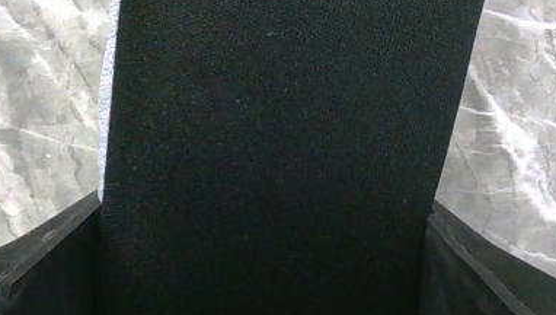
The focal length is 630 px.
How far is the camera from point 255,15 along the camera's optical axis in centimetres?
11.2

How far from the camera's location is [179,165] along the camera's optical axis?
0.387 ft

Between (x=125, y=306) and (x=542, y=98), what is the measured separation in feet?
0.383

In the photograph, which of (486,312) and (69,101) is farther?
(69,101)

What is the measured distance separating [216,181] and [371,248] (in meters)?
0.033

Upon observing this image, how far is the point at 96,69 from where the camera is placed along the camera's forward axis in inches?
6.58

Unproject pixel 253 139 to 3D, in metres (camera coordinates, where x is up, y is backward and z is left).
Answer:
(0.003, -0.117, 0.004)

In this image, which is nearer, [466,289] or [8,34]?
[466,289]

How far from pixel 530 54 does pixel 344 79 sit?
7.3 cm

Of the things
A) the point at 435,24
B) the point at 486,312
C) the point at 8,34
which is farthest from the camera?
the point at 8,34

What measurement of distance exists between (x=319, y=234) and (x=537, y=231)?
84 millimetres

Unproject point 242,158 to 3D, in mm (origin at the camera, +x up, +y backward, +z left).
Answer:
(0, -118, 7)

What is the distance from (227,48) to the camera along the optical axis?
11.3cm

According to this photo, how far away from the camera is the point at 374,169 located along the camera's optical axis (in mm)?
119

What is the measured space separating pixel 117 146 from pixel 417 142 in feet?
0.185

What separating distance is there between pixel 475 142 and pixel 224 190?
8.1cm

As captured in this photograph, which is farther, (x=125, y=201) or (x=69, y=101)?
(x=69, y=101)

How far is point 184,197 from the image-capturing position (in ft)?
0.392

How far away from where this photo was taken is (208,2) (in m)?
0.111

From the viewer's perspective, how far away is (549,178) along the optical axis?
0.171 metres

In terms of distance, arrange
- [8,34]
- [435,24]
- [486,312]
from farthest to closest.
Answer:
[8,34], [435,24], [486,312]

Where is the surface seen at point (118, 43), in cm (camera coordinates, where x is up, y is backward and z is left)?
(2.1, -11.6, 3.0)

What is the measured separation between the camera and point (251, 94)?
0.115 m
